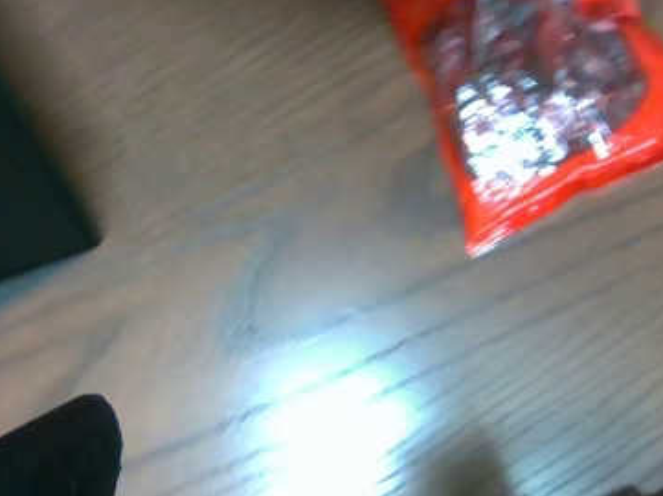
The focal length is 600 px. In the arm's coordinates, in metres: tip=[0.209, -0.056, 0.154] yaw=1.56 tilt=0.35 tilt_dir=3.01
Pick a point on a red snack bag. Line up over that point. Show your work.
Red snack bag: at (572, 103)
Going straight down, the gripper lands at: (385, 268)
Error right in the image ≈ 0.070 m
Error up in the image ≈ 0.069 m
Image right, in the arm's axes = (cos(yaw), sin(yaw)) = (cos(1.56), sin(1.56)) = (0.011, 1.000)
Image up, in the arm's axes = (-sin(yaw), cos(yaw)) = (-1.000, 0.011)
Move = error right × image right + error up × image up = 0.070 × (0.011, 1.000) + 0.069 × (-1.000, 0.011) = (-0.068, 0.071) m
Target = tip + move = (0.209, -0.056) + (-0.068, 0.071) = (0.141, 0.015) m
Distance to move = √((-0.068)² + 0.071²) = 0.098 m
Lined up before moving (within 0.02 m)? 0.098 ≥ 0.02, so no
